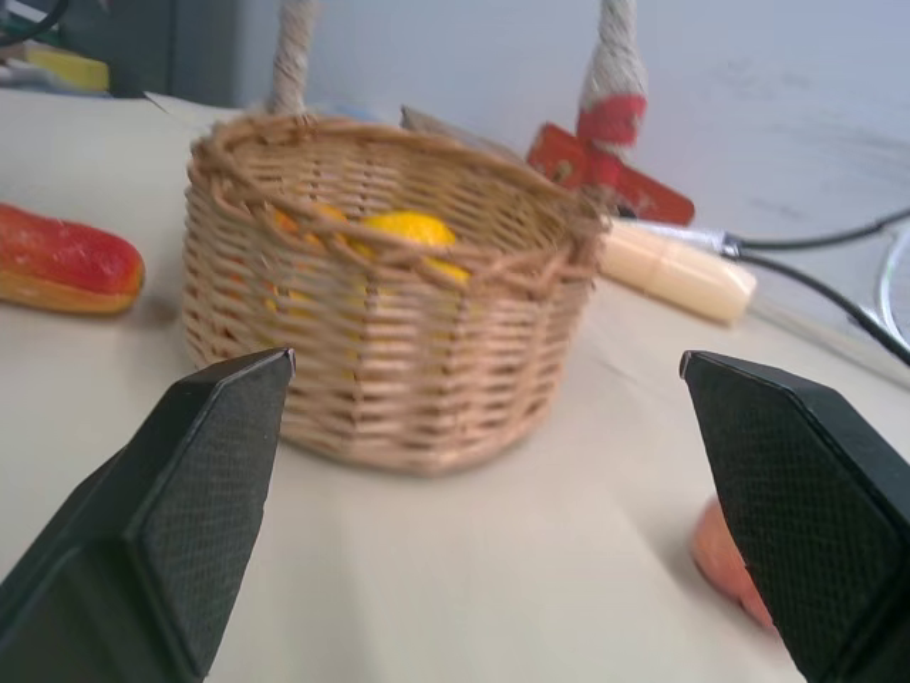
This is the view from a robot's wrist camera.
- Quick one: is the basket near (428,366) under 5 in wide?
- No
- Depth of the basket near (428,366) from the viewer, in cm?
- About 21.8 cm
